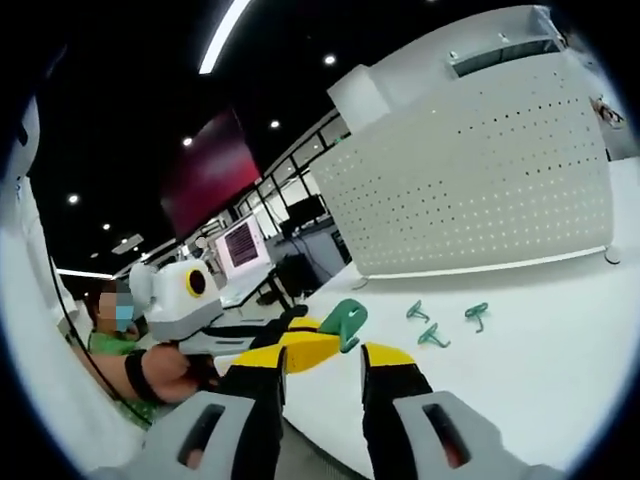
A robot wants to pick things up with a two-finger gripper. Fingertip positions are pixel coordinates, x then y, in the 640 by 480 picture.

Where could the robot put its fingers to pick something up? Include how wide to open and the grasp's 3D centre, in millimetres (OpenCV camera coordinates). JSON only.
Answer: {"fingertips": [[407, 338], [450, 332]], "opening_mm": 74, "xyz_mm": [170, 143, 288]}

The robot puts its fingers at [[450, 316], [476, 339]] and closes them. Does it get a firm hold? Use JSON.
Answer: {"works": false, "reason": "misses"}

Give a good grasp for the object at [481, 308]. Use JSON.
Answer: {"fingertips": [[461, 321], [492, 305]]}

